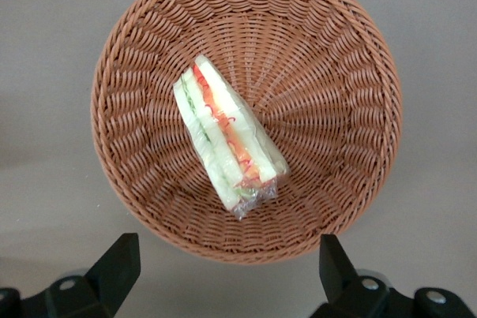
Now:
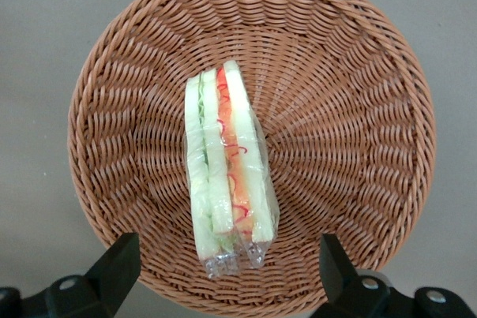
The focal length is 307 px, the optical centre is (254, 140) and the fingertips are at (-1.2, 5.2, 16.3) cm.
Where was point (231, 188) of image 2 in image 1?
[233, 150]
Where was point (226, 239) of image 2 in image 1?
[242, 187]
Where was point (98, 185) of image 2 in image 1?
[140, 195]
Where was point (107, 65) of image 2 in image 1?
[107, 100]
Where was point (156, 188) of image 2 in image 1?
[186, 182]
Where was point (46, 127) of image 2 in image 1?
[84, 168]
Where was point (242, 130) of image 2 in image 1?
[226, 105]
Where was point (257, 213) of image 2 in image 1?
[257, 159]
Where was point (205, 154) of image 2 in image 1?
[205, 134]
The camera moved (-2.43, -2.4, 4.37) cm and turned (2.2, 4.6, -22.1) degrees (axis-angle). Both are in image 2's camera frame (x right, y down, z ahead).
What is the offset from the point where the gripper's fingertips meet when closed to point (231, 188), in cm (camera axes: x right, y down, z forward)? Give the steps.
Match in image 1: (233, 150)
Lens distortion: small
With the camera's turn undone = (233, 150) rotated by (-2.2, -4.6, 22.1) degrees = (204, 148)
Disparity in y = 148 - 188 = -40 px
Pixels from centre = 148 - 140 = 8 px
Depth = (focal length · move down - pixels from centre · move ahead) / disparity = (307 · (-2.4) - 8 · 4.37) / (-40) = (-736.8 - 34.96) / (-40) = -771.76 / (-40) = 19.3 cm
Right of the camera = (x - centre x) · depth / focal length = (231 - 254) · 19.3 / 307 = -1.4 cm
Down from the camera = (y - centre y) · depth / focal length = (188 - 140) · 19.3 / 307 = 3.0 cm
Offset = (right, down, depth) - fingertips = (-1.4, 3.0, 19.3) - (-1.2, 5.2, 16.3) = (-0.2, -2.2, 3.0) cm
Is that point where the fingertips would close? no
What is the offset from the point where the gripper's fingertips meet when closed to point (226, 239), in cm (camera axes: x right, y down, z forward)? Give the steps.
Match in image 1: (242, 187)
Lens distortion: small
With the camera's turn undone = (242, 187) rotated by (-2.2, -4.6, 22.1) degrees = (198, 186)
Disparity in y = 186 - 239 = -53 px
Pixels from centre = 186 - 140 = 46 px
Depth = (focal length · move down - pixels from centre · move ahead) / disparity = (307 · (-2.4) - 46 · 4.37) / (-53) = (-736.8 - 201.02) / (-53) = -937.82 / (-53) = 17.7 cm
Right of the camera = (x - centre x) · depth / focal length = (226 - 254) · 17.7 / 307 = -1.6 cm
Down from the camera = (y - centre y) · depth / focal length = (239 - 140) · 17.7 / 307 = 5.7 cm
Offset = (right, down, depth) - fingertips = (-1.6, 5.7, 17.7) - (-1.2, 5.2, 16.3) = (-0.4, 0.5, 1.4) cm
Is that point where the fingertips would close? maybe
